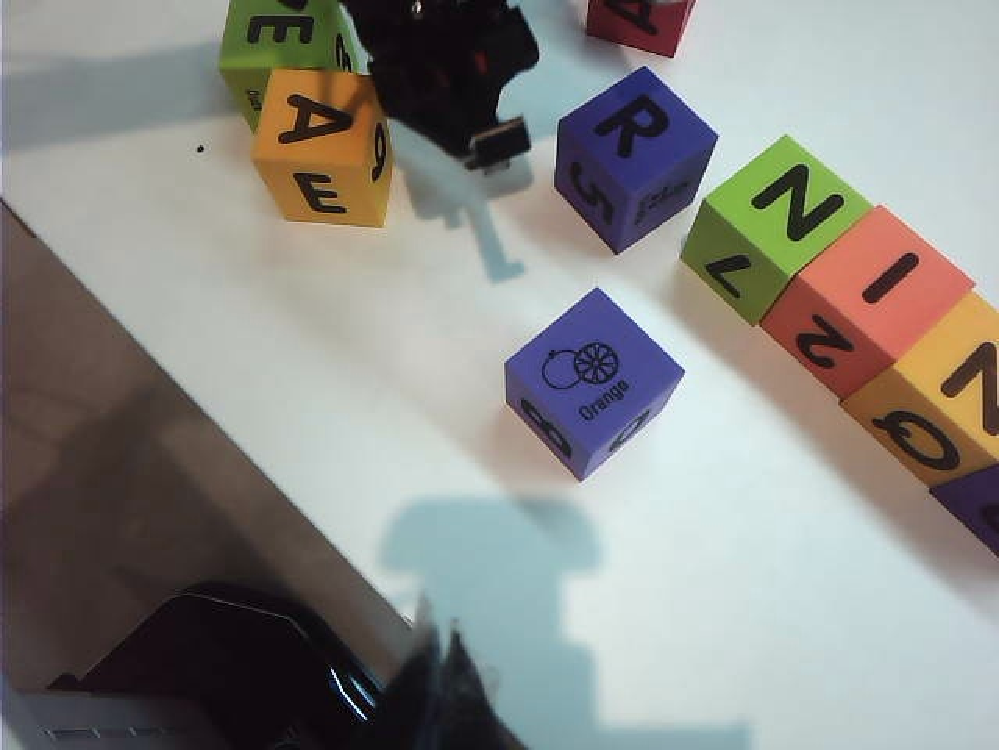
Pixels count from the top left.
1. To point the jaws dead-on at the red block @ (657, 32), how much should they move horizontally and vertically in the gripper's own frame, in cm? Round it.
8 cm right and 4 cm up
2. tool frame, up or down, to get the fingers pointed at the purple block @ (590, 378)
down
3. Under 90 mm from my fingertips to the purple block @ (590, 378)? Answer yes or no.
no
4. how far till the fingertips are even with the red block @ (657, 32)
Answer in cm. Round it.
36 cm
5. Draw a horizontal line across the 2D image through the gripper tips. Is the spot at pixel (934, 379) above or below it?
above
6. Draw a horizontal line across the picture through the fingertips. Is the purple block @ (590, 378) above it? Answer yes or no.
yes
